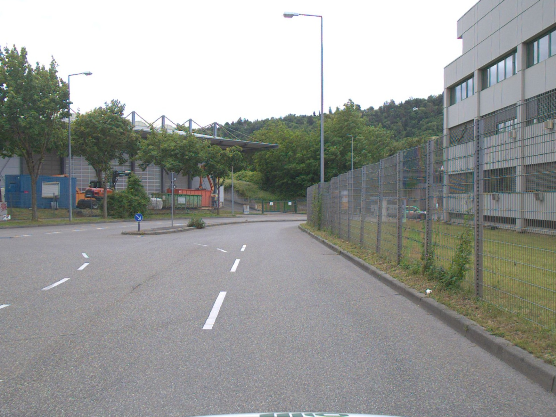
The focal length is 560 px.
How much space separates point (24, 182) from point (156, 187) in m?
28.6

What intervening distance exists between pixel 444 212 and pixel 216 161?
57076mm

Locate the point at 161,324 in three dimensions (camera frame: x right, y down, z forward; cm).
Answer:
(-147, 140, 710)

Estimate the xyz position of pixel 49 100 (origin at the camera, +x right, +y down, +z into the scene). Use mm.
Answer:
(-15563, -6988, 38021)

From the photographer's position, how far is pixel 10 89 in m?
36.4

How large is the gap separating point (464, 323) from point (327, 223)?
21470 millimetres

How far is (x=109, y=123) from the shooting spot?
50077 mm

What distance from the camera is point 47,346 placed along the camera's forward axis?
5.95 m

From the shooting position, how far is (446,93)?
51491 millimetres

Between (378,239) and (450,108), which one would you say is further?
(450,108)

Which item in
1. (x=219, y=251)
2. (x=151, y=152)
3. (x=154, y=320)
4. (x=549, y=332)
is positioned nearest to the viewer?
(x=549, y=332)

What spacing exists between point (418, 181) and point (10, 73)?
37.3 meters

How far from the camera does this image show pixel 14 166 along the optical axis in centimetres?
6378

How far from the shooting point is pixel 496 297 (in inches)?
322

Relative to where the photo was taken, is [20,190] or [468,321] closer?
[468,321]

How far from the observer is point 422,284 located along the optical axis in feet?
31.9

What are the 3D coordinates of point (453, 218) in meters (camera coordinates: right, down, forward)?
(2.90, 0.16, 9.27)

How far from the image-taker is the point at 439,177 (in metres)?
9.99

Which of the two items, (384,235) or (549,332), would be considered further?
(384,235)

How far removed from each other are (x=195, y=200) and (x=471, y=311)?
2575 inches

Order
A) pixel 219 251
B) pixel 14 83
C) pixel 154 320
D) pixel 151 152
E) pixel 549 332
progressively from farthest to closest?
1. pixel 151 152
2. pixel 14 83
3. pixel 219 251
4. pixel 154 320
5. pixel 549 332

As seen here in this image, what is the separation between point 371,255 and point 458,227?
6.03 m

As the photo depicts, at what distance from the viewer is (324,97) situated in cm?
3043
